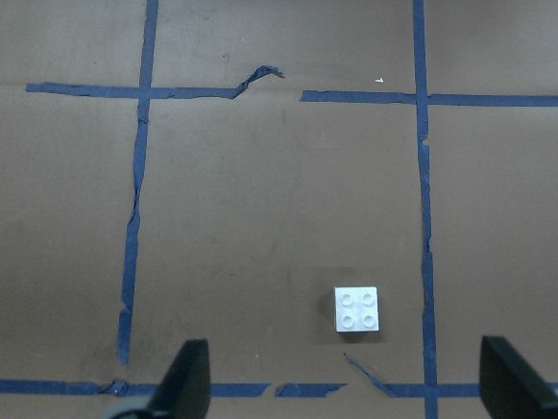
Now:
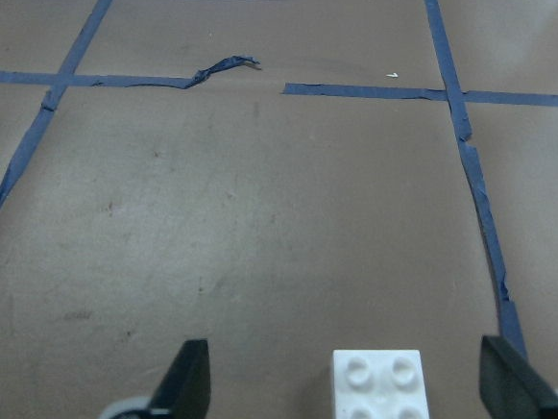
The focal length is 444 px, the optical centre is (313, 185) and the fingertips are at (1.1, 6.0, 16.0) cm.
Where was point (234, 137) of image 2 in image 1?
[271, 143]
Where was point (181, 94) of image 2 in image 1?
[231, 104]
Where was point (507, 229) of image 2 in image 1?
[437, 207]
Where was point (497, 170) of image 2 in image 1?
[439, 164]
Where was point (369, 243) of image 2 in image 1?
[355, 218]
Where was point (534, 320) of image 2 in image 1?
[441, 263]
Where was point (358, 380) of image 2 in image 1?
[347, 303]
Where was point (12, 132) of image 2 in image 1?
[125, 143]
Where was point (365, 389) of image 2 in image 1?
[349, 306]
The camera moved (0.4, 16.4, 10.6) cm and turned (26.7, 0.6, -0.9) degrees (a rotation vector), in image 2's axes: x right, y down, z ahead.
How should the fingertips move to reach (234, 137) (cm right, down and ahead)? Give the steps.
Same point in image 1: (271, 143)
Lens distortion: small
Corrected for the turn = (271, 143) rotated by (-26.7, -0.6, 0.9) degrees = (262, 357)
Disparity in y = 357 - 137 = 220 px
Pixels from centre = 357 - 185 = 172 px
Depth = (focal length × move down - pixels from centre × move ahead) / disparity = (444 × 16.4 - 172 × 10.6) / 220 = (7281.6 - 1823.2) / 220 = 5458.4 / 220 = 24.8 cm
Right of the camera = (x - centre x) × depth / focal length = (234 - 313) × 24.8 / 444 = -4.4 cm
Down from the camera = (y - centre y) × depth / focal length = (137 - 185) × 24.8 / 444 = -2.7 cm
From the fingertips = (right, down, depth) - fingertips = (-4.4, -2.7, 24.8) - (1.1, 6.0, 16.0) = (-5.5, -8.7, 8.8) cm
Is that point where the fingertips would close? no
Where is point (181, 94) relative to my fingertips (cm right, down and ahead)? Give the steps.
Same point in image 1: (231, 104)
Lens distortion: small
Corrected for the turn = (231, 104) rotated by (-26.7, -0.6, 0.9) degrees = (224, 314)
Disparity in y = 314 - 94 = 220 px
Pixels from centre = 314 - 185 = 129 px
Depth = (focal length × move down - pixels from centre × move ahead) / disparity = (444 × 16.4 - 129 × 10.6) / 220 = (7281.6 - 1367.4) / 220 = 5914.2 / 220 = 26.9 cm
Right of the camera = (x - centre x) × depth / focal length = (181 - 313) × 26.9 / 444 = -8.0 cm
Down from the camera = (y - centre y) × depth / focal length = (94 - 185) × 26.9 / 444 = -5.5 cm
From the fingertips = (right, down, depth) - fingertips = (-8.0, -5.5, 26.9) - (1.1, 6.0, 16.0) = (-9.1, -11.5, 10.9) cm
Is that point where the fingertips would close? no
